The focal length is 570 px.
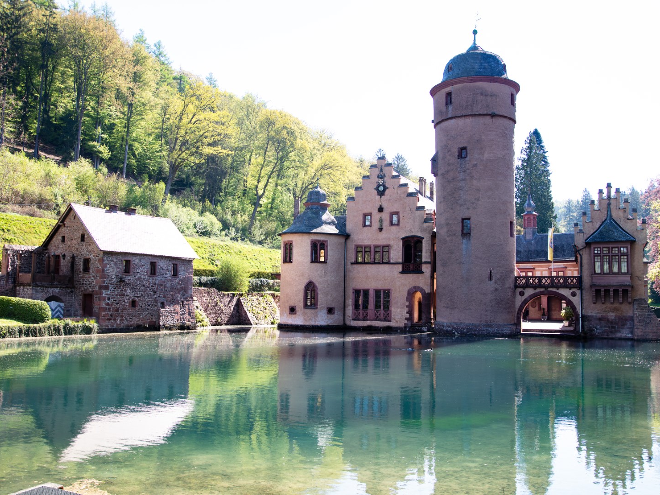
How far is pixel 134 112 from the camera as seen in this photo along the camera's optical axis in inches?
2350

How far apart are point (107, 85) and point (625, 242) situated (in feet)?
154

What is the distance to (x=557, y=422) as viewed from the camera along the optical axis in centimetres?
1182

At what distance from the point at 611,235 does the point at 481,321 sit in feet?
30.2

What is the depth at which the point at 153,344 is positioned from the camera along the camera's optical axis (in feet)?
87.9

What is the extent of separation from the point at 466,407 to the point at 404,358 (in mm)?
9216

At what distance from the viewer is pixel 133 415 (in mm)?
11749

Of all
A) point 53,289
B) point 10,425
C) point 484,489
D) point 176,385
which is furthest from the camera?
point 53,289

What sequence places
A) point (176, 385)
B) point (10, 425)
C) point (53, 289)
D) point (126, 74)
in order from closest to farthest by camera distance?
point (10, 425)
point (176, 385)
point (53, 289)
point (126, 74)

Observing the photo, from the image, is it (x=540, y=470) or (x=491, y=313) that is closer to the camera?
(x=540, y=470)

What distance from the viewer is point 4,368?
17462 millimetres

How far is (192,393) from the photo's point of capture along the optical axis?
46.7ft

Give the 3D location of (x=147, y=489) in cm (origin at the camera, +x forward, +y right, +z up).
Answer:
(762, -242, -321)

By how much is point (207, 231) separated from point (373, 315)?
21.5 m

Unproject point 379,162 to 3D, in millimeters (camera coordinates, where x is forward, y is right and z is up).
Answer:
(39762, 3421, 5902)

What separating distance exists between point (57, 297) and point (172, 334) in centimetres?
679

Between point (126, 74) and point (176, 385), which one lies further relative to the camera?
point (126, 74)

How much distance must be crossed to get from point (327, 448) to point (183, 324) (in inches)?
1134

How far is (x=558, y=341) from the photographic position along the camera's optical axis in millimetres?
31679

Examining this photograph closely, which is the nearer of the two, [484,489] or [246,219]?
[484,489]

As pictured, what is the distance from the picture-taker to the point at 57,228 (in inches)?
1368

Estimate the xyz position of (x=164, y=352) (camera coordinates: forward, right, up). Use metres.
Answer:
(23.46, -6.77, -4.28)

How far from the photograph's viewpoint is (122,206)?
4847 cm
